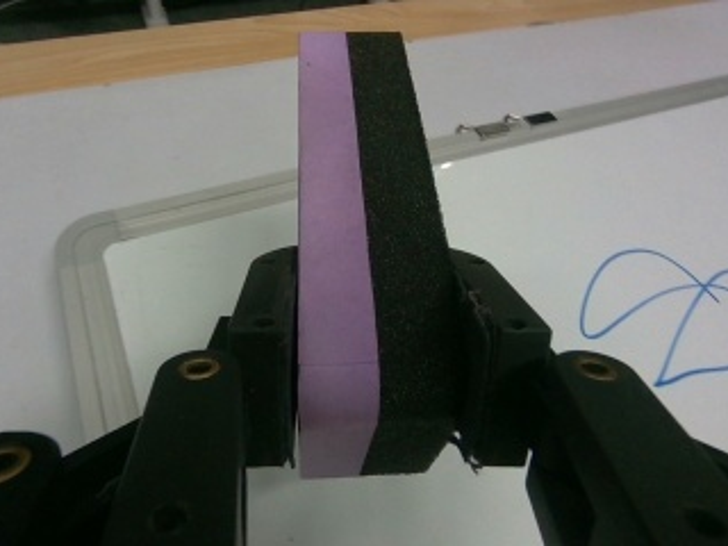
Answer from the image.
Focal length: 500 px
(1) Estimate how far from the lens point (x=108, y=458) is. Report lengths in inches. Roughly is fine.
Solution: 2in
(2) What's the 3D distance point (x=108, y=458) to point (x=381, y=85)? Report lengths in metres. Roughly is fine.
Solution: 0.09m
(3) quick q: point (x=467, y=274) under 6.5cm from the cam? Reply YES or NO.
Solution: NO
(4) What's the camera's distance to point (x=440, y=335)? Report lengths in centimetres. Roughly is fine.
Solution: 8cm
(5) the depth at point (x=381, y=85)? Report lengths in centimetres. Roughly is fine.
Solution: 11cm
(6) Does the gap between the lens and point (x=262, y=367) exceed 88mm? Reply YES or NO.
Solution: NO
